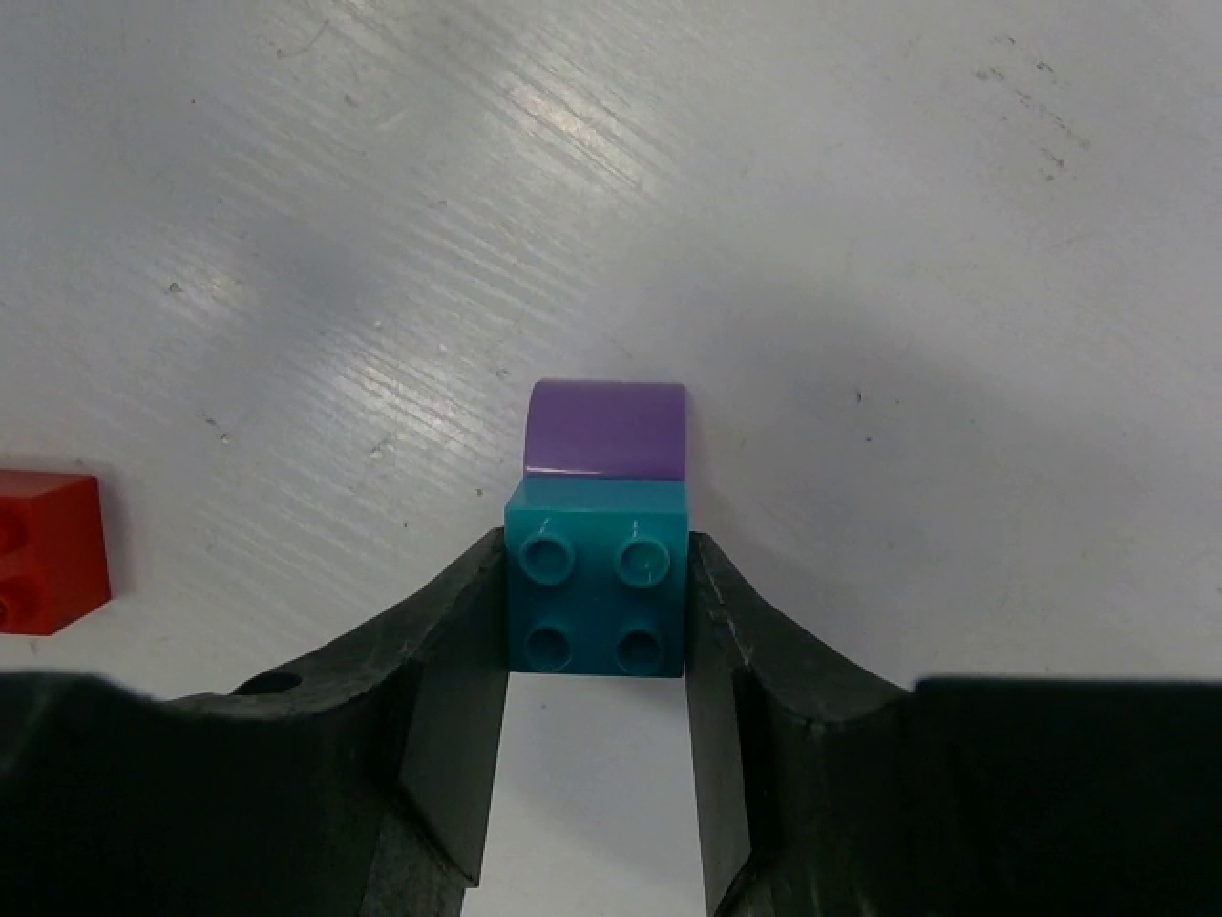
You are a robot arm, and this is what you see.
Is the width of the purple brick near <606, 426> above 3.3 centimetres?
No.
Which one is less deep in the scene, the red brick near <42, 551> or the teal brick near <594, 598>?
The teal brick.
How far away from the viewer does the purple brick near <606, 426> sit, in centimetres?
14.6 centimetres.
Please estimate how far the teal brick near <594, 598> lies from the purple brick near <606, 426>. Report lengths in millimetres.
34 millimetres.
